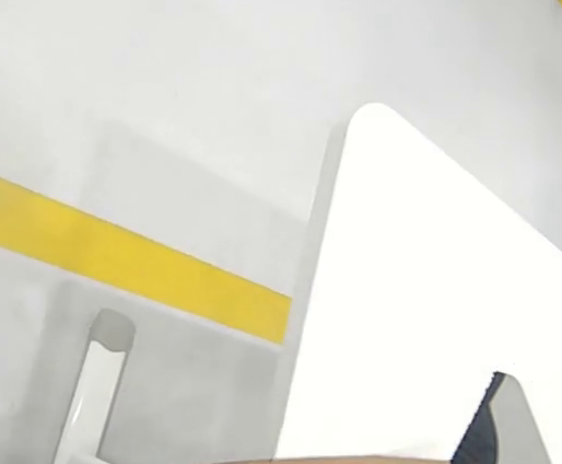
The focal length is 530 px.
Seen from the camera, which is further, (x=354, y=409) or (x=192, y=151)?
(x=192, y=151)

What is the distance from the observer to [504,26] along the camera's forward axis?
1818 millimetres

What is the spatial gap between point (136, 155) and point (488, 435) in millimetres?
871

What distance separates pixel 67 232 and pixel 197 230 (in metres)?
0.24

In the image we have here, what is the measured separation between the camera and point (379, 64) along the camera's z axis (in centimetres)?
138.8

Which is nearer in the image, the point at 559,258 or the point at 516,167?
the point at 559,258

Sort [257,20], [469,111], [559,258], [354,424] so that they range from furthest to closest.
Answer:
1. [469,111]
2. [257,20]
3. [559,258]
4. [354,424]

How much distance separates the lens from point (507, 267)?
391 millimetres

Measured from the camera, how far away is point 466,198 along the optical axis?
36.8 centimetres

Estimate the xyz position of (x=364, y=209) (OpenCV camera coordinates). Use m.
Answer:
(0.045, -0.011, 0.302)

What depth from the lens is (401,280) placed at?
0.32m

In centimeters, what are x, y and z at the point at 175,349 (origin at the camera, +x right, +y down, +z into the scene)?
(-18.0, 19.8, 87.7)

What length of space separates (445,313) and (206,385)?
64.9cm

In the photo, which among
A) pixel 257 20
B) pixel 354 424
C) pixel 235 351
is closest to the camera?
pixel 354 424

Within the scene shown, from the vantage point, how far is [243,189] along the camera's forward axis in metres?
1.04

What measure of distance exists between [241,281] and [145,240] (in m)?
0.20

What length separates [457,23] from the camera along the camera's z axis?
5.405ft

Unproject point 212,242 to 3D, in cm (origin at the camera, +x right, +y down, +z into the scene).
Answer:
(-12.5, 1.8, 97.5)

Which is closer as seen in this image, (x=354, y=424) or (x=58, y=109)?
(x=354, y=424)

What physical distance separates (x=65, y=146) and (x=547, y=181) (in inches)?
61.82

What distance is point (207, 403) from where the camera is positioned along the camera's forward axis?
0.89 m

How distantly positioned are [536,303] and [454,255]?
10.9cm

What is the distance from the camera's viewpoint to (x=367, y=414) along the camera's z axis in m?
0.28
